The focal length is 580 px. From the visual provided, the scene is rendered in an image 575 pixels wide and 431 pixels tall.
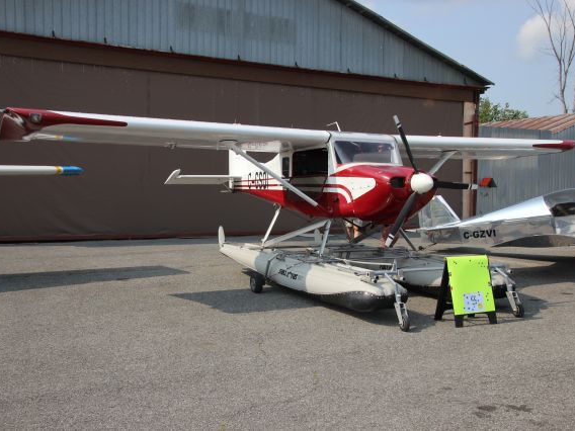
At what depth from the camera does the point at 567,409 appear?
4.14m

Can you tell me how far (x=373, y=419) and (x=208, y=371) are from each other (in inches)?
63.6

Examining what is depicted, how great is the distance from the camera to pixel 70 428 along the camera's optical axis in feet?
12.2

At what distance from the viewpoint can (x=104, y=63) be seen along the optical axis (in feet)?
52.1

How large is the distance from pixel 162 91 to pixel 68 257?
6252 millimetres

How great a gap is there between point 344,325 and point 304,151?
12.3ft

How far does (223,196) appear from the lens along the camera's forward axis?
1750 centimetres

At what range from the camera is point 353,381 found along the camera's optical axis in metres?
4.72

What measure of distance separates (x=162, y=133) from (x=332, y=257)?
3126mm

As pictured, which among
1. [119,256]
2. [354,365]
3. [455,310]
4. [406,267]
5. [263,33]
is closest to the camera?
[354,365]

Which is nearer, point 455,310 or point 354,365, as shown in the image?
point 354,365

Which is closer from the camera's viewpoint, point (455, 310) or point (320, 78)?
point (455, 310)

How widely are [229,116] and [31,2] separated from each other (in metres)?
6.14

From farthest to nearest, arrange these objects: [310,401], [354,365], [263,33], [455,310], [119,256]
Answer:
[263,33] > [119,256] > [455,310] > [354,365] > [310,401]

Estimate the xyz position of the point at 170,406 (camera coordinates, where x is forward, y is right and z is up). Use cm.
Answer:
(413, -84, -137)

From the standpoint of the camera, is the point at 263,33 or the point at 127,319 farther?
the point at 263,33

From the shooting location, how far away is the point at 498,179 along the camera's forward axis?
2334cm

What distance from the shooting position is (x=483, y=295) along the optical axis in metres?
6.81

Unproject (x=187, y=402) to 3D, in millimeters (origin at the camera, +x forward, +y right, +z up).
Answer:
(4223, -733, -1373)

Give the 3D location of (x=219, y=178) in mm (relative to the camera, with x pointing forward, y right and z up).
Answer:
(11642, -1384, 749)

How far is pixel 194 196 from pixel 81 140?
8972mm

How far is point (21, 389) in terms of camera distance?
4.44m

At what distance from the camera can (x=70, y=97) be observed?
15.5 meters
